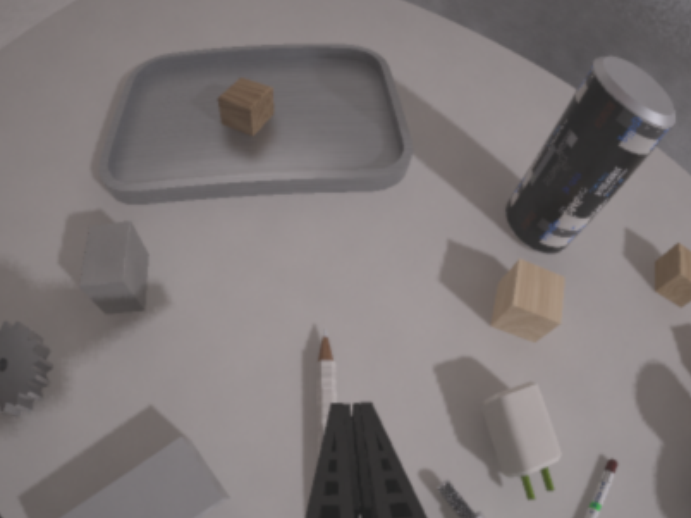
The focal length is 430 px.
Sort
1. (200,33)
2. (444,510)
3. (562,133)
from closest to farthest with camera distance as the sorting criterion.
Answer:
(444,510)
(562,133)
(200,33)

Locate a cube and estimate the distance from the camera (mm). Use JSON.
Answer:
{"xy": [528, 302], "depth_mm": 221}

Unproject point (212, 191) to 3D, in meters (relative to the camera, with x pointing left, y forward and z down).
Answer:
(0.085, 0.267, -0.044)

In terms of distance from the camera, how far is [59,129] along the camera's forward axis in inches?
11.76

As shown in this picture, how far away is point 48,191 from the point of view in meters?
0.266

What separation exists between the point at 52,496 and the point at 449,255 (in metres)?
0.275

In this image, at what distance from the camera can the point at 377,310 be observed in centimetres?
24.4

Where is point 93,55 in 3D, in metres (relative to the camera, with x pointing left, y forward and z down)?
(0.249, 0.354, -0.212)

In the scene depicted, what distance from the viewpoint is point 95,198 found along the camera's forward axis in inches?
10.47

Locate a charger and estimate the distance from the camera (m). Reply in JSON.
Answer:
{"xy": [521, 434], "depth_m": 0.187}

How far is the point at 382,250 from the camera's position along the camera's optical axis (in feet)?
0.869

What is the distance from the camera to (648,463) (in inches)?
8.21

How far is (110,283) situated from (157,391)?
62mm

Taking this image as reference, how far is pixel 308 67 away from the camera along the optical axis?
1.144ft

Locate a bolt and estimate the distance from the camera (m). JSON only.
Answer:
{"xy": [461, 508], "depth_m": 0.184}

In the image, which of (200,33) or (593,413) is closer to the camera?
(593,413)

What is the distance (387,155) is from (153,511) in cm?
26.3

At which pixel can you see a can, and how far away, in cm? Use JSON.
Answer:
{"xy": [590, 154], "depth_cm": 19.8}

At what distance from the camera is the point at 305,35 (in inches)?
15.05

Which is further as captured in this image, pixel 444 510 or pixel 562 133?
pixel 562 133

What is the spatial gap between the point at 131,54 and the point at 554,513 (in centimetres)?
49.8
